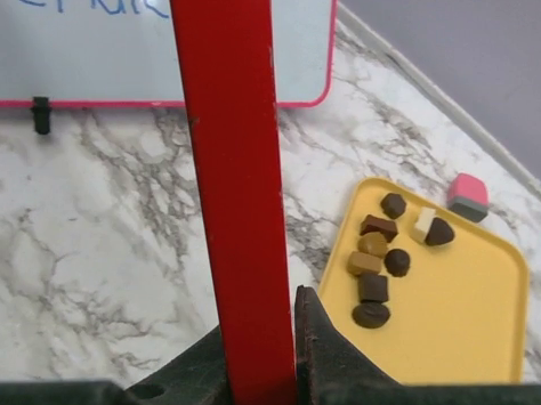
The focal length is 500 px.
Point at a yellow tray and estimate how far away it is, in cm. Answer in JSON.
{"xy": [449, 341], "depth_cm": 48.8}
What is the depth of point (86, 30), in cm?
43.6
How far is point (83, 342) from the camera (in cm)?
38.1
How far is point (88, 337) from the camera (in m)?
0.384
